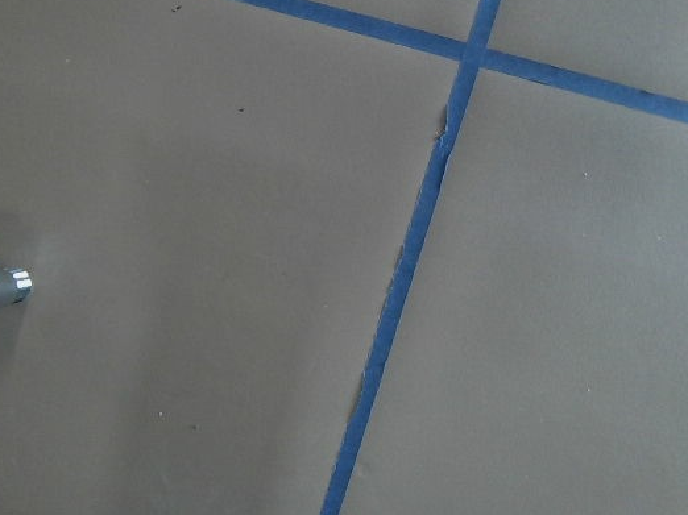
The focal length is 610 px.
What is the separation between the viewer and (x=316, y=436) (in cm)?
33.6

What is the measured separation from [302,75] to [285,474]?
218 millimetres

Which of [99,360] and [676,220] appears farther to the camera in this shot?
[99,360]

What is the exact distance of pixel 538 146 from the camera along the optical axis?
0.317m

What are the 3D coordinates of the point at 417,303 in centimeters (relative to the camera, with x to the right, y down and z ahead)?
(3.9, 2.5, 32.7)

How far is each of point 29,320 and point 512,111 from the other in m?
0.289

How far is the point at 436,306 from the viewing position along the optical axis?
0.327 m

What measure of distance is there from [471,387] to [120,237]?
0.208 metres

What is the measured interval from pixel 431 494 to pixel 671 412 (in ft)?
0.432

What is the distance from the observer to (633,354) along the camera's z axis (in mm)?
323

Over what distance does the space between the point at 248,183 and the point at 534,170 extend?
0.151m

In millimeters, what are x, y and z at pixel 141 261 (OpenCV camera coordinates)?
(-112, 2, 334)

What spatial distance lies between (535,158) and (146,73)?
21.2 cm

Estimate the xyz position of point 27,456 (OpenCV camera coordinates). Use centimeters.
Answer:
(-18.3, 11.5, 34.7)

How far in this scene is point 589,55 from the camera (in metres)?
0.312

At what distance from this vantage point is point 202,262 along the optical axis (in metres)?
0.332

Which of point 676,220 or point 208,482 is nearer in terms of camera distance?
point 676,220

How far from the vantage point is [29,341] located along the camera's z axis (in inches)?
13.47

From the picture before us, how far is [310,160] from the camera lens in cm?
32.5

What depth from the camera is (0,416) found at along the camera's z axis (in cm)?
34.6
